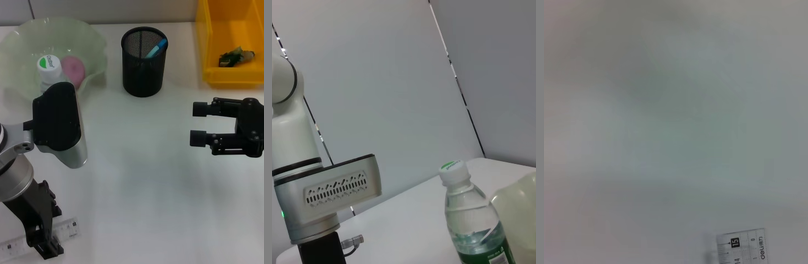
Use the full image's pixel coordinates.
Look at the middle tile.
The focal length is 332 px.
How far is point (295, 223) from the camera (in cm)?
36.9
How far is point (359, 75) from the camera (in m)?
0.873
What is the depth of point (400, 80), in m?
0.895
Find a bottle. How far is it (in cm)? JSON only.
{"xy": [469, 220], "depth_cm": 37.3}
